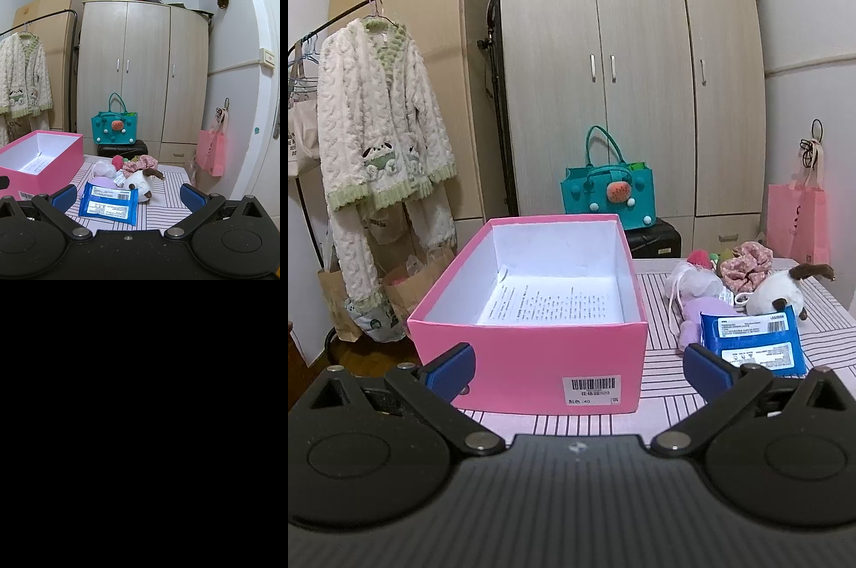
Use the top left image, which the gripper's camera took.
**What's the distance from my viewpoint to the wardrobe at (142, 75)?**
about 46.0 inches

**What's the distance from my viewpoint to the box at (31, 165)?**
about 18.6 inches

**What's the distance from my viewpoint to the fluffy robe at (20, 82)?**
about 32.9 inches

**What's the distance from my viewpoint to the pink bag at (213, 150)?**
about 37.7 inches

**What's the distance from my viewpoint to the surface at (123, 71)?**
about 45.0 inches

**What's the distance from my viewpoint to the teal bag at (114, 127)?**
about 41.1 inches

